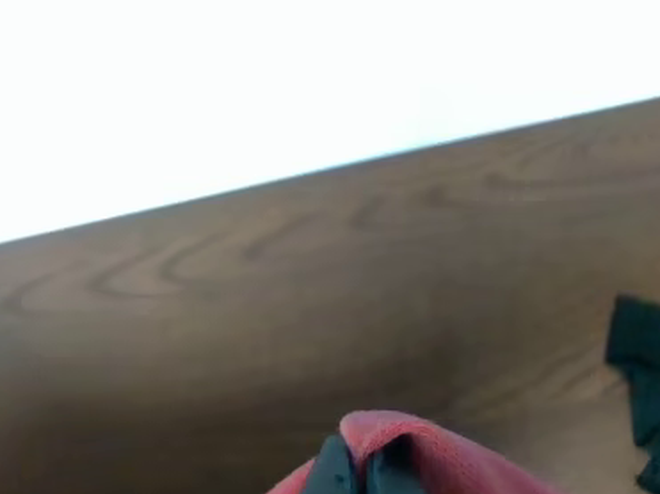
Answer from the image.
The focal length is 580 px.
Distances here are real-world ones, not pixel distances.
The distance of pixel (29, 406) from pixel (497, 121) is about 24.9 inches.
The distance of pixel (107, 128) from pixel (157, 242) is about 6.1 inches.
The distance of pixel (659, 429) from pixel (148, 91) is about 23.3 inches.
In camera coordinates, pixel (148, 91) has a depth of 24.2 inches.
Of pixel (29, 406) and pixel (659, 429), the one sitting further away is pixel (29, 406).
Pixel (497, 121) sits 27.6 inches from the camera.
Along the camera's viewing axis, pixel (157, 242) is 29.1 inches out.
